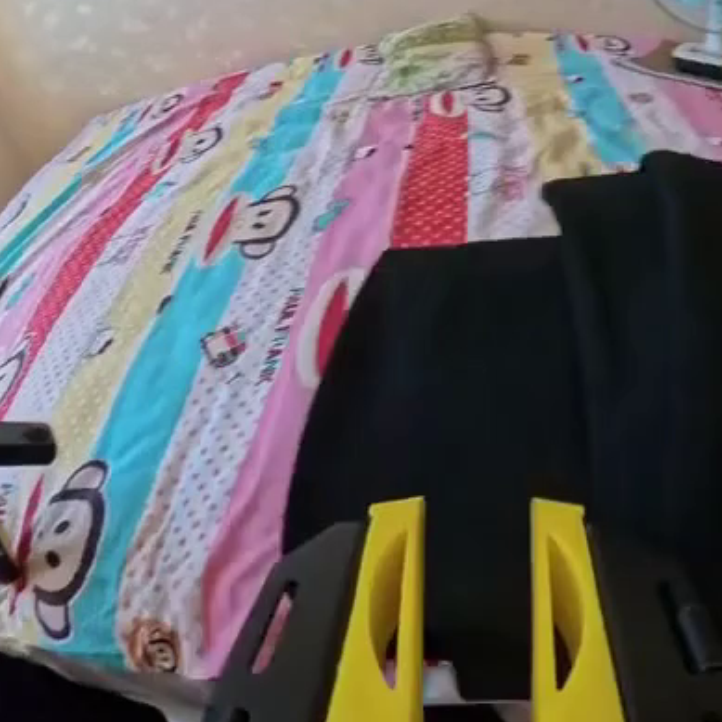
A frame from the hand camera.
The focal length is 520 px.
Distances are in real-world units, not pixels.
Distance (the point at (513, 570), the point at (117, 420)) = 21.5 inches.
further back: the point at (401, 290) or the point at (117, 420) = The point at (117, 420).
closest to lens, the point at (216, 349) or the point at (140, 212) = The point at (216, 349).
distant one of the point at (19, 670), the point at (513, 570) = The point at (19, 670).
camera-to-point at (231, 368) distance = 25.2 inches.
